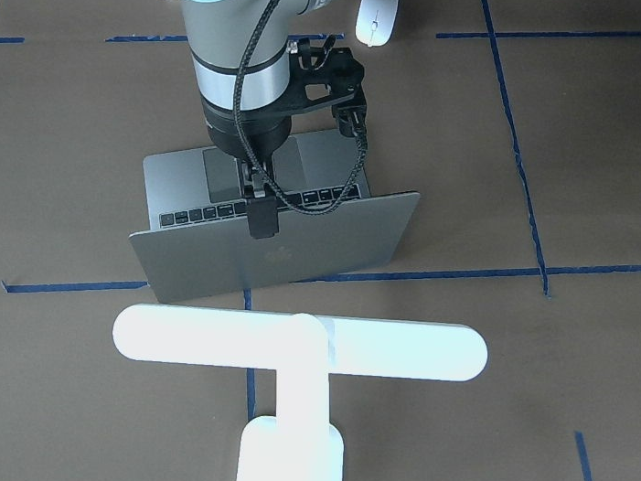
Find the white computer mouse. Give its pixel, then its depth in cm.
(378, 7), 100.7 cm
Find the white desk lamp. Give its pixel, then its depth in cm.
(289, 462), 42.3 cm
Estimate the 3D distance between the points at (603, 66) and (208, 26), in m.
0.81
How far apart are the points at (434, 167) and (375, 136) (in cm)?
9.7
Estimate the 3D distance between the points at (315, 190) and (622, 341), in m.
0.45
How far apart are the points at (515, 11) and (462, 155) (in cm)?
30.4
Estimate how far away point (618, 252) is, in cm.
87.8
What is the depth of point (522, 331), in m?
0.82
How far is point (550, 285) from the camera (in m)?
0.85
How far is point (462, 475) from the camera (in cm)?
75.1
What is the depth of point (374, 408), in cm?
77.7
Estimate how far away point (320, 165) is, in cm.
89.7
